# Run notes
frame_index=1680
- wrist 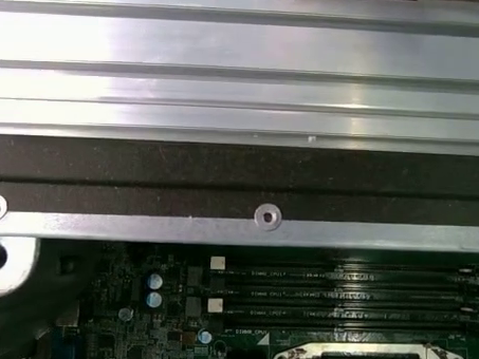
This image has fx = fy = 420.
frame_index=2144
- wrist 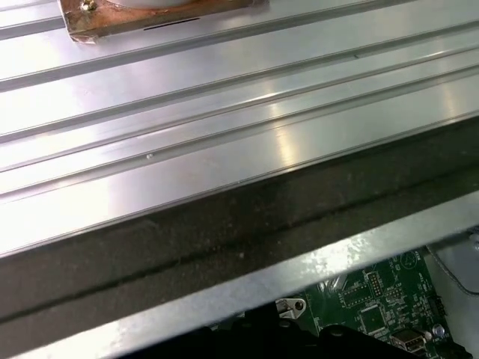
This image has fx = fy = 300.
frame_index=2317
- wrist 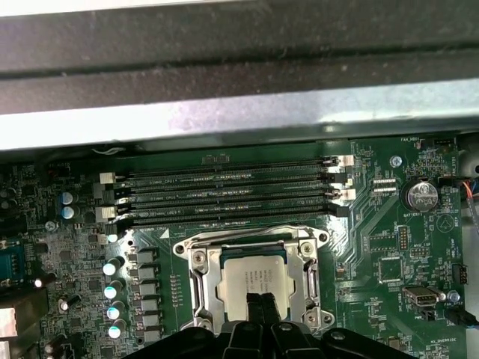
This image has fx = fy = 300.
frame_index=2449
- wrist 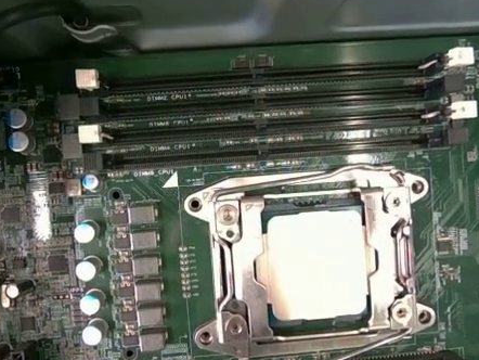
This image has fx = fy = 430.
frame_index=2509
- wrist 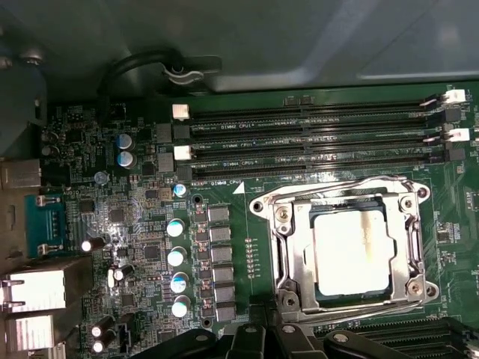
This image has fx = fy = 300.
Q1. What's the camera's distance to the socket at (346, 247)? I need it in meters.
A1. About 0.156 m.

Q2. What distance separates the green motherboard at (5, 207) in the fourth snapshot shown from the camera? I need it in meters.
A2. About 0.169 m.

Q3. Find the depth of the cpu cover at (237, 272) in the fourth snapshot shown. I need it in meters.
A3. About 0.172 m.

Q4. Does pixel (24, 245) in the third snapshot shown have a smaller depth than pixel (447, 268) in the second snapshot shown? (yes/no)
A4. Yes.

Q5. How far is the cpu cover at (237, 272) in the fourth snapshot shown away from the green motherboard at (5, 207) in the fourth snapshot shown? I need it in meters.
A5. About 0.098 m.

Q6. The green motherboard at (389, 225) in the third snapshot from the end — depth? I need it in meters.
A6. About 0.197 m.

